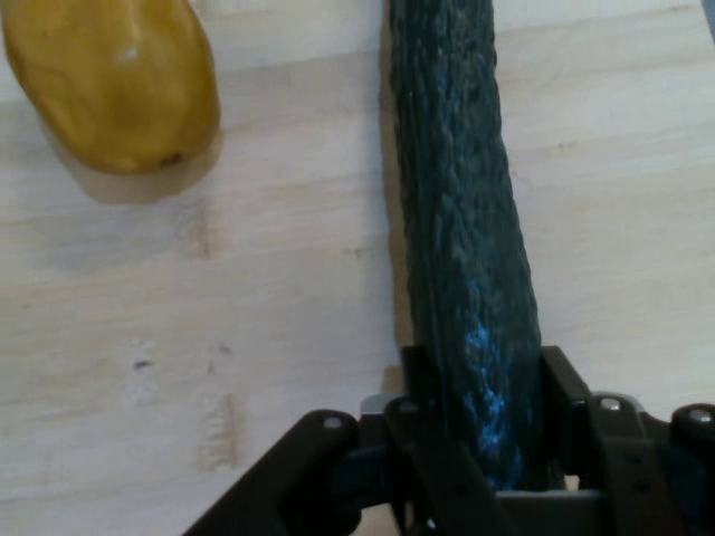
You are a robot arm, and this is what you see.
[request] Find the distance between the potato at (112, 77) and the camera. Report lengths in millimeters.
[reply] roughly 206 millimeters
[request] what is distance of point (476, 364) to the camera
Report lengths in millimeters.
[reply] roughly 160 millimeters
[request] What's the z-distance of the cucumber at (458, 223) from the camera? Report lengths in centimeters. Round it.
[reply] roughly 17 centimeters
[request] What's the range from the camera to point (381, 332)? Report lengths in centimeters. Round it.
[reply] roughly 24 centimeters
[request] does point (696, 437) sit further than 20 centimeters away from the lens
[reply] nope
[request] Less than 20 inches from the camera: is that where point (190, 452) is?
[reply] yep
